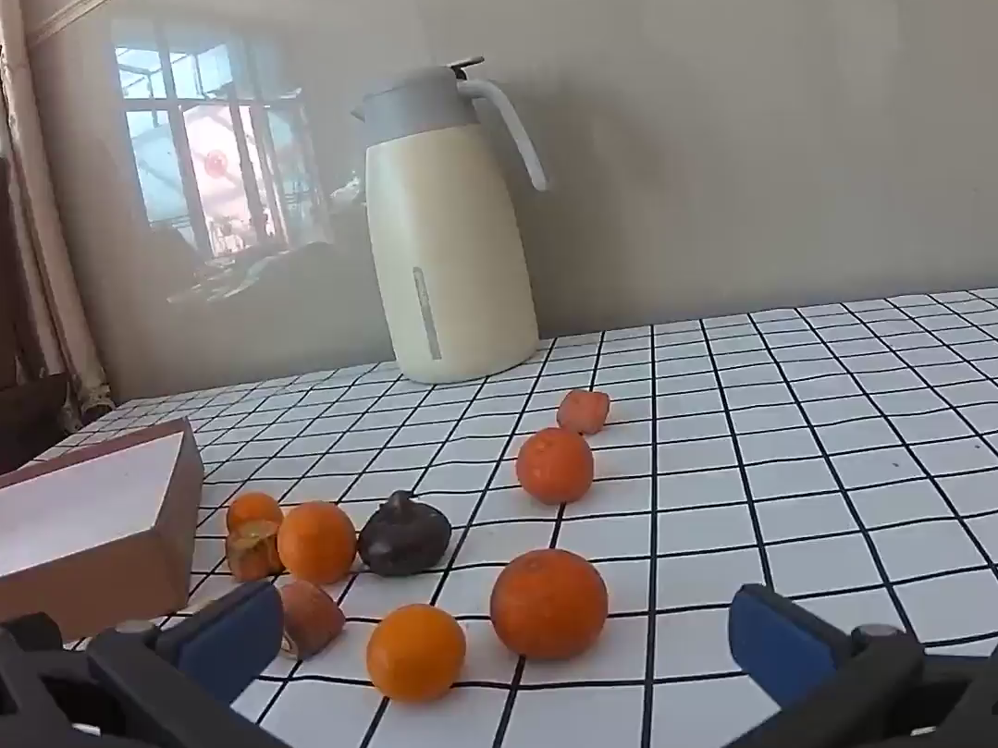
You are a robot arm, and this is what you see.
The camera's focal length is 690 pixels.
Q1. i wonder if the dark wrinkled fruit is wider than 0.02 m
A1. Yep.

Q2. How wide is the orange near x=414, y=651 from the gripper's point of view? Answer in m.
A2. 0.034

